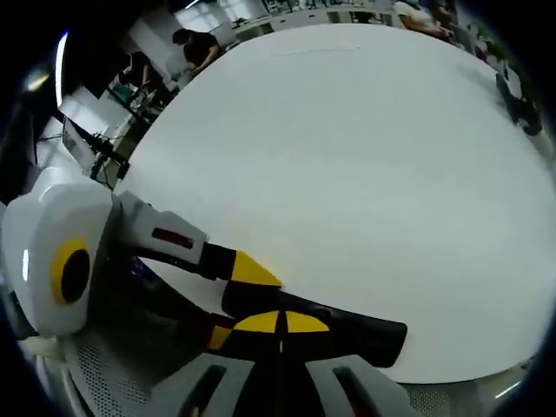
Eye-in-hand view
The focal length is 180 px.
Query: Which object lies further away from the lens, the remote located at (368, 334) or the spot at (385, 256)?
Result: the spot at (385, 256)
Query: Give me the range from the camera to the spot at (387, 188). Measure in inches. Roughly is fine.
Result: about 6 inches
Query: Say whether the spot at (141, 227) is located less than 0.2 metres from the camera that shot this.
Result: yes
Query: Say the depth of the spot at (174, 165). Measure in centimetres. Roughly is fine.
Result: about 29 centimetres
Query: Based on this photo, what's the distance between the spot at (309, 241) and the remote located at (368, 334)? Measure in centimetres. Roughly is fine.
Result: about 9 centimetres
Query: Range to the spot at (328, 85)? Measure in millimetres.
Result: about 227 millimetres
